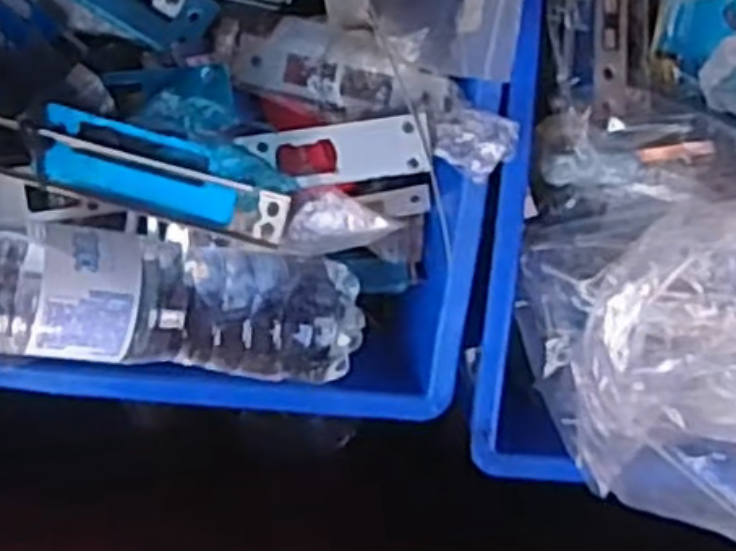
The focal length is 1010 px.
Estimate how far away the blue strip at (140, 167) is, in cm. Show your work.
Opposite edges: (39, 133), (245, 191)
Real span: about 11.1 cm
Span in the image = sqrt((245 - 39)^2 + (191 - 133)^2) = 214 px
Depth = focal length * real span / span in the image = 1010 * 11.1 / 214 = 52.4 cm
